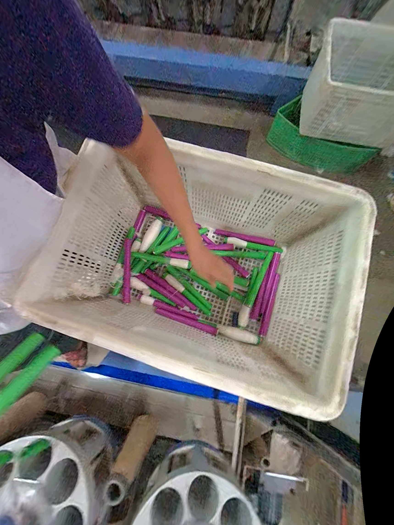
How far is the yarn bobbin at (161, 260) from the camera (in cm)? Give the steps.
Endpoints: (132, 254), (190, 265)
Physical size ≈ 19.3 cm
Size in pixels = √((190 − 132)² + (265 − 254)²) = 59 px
Focal length ≈ 180 px
Depth = focal length × physical size / size in pixels = 180 × 19.3 / 59 = 58.9 cm
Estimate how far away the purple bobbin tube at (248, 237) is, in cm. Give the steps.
Endpoints: (215, 231), (275, 243)
Physical size ≈ 20.6 cm
Size in pixels = √((275 − 215)² + (243 − 231)²) = 61 px
Depth = focal length × physical size / size in pixels = 180 × 20.6 / 61 = 60.8 cm
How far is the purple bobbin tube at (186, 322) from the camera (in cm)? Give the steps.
Endpoints: (155, 309), (217, 332)
Physical size ≈ 20.7 cm
Size in pixels = √((217 − 155)² + (332 − 309)²) = 66 px
Depth = focal length × physical size / size in pixels = 180 × 20.7 / 66 = 56.5 cm
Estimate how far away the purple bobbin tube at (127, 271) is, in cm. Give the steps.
Endpoints: (128, 238), (125, 304)
Physical size ≈ 20.8 cm
Size in pixels = √((128 − 125)² + (304 − 238)²) = 66 px
Depth = focal length × physical size / size in pixels = 180 × 20.8 / 66 = 56.7 cm
